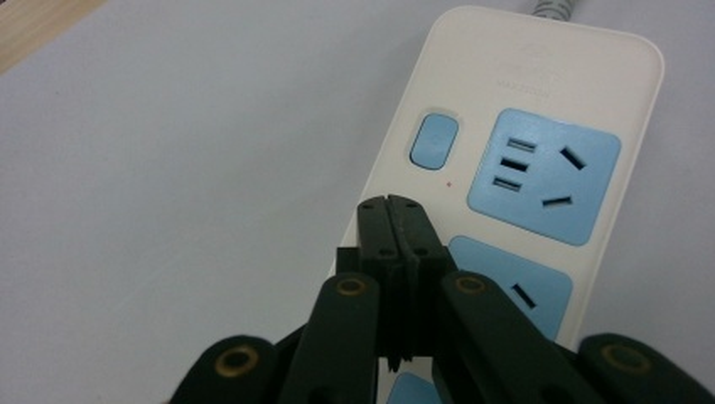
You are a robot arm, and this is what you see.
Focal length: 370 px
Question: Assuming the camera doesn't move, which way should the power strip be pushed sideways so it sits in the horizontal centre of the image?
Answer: Left

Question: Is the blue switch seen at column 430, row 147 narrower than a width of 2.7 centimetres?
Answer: Yes

